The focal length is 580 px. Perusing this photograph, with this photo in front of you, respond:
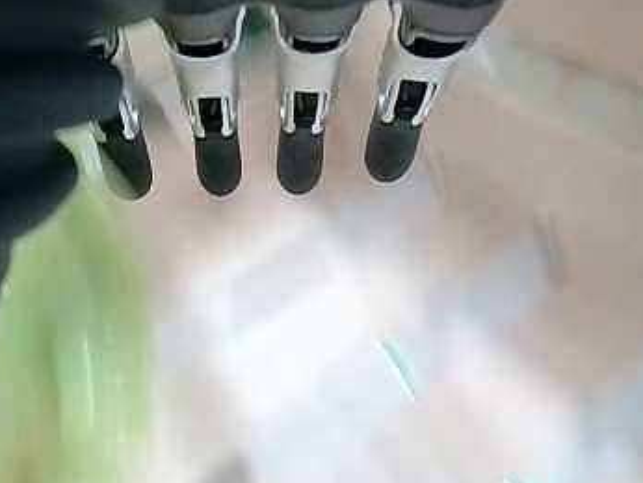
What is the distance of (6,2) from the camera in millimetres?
47

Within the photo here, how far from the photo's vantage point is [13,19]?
0.157ft

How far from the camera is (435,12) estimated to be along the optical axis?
0.10 metres

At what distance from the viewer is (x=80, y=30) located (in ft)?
0.18

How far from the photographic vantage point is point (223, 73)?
0.16 m

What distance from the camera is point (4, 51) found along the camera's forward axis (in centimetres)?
4.9

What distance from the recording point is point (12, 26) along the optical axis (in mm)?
48

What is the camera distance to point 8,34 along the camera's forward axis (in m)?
0.05
